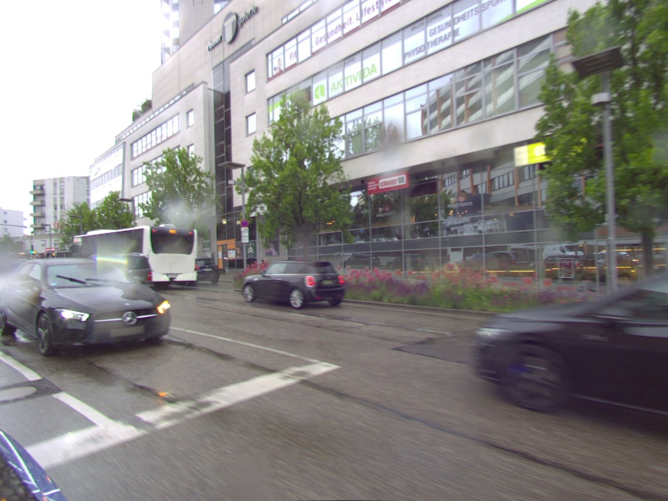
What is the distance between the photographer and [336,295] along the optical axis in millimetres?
11648

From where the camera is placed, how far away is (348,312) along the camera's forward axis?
11.2 m

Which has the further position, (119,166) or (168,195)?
(119,166)

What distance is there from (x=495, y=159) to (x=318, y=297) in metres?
15.1

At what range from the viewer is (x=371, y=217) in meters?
27.6

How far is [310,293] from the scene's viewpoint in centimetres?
1180

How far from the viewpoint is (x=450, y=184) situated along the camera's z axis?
939 inches

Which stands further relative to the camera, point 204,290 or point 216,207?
point 216,207

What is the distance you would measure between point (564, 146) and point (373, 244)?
1554cm

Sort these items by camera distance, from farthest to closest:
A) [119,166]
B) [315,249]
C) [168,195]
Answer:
[119,166]
[168,195]
[315,249]

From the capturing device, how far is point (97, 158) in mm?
68088

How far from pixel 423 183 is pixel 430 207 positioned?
796cm

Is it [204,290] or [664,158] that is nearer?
[664,158]

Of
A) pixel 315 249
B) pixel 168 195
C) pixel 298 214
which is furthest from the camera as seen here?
pixel 168 195

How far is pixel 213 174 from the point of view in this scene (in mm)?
42999

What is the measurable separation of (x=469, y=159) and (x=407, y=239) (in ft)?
19.3

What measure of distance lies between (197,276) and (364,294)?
9599 mm

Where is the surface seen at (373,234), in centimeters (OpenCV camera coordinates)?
(304, -123, 3233)

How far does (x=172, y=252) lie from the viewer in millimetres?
18969

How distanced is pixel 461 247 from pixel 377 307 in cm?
1211

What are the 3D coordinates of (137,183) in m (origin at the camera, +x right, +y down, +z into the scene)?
(-25.27, -8.34, 54.58)

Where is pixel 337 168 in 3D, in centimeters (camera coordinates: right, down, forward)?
(22, -457, 2393)

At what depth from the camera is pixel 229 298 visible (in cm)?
1465
